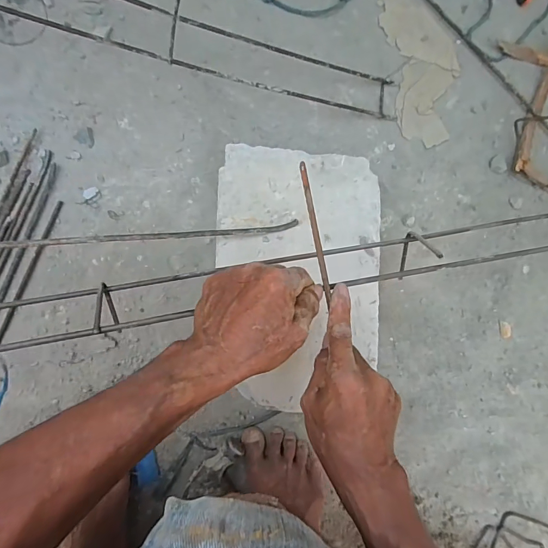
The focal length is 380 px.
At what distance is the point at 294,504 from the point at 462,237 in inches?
17.17

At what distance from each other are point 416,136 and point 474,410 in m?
0.42

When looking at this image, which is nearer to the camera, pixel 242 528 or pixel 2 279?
pixel 242 528

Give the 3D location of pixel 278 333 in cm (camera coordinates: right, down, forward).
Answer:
(0.4, 4.2, 27.1)

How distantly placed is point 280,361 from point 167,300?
0.28 metres

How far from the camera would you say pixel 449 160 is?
0.56 meters

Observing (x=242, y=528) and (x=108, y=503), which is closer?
(x=242, y=528)

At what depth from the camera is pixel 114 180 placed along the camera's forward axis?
20.10 inches

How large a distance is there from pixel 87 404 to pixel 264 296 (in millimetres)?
128

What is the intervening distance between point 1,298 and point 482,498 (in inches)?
28.45

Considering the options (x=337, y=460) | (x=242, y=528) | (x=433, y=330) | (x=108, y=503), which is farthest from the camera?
(x=433, y=330)

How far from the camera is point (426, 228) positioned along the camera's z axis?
561mm

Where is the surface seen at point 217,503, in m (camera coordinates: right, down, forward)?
(-0.026, 0.108, 0.180)

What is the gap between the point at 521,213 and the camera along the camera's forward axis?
0.57 metres

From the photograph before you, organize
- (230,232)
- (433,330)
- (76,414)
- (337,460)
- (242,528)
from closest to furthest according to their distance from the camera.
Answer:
(242,528)
(76,414)
(337,460)
(230,232)
(433,330)

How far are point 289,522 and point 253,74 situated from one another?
1.741 feet

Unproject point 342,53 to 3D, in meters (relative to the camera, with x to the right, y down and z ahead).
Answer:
(0.103, -0.329, 0.554)

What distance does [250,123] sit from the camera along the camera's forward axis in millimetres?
531

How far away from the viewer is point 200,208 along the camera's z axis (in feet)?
1.71

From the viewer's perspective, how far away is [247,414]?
52.4 cm

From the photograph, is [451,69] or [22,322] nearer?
[22,322]

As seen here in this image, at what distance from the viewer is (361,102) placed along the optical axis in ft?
1.80

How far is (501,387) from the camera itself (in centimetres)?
56.2
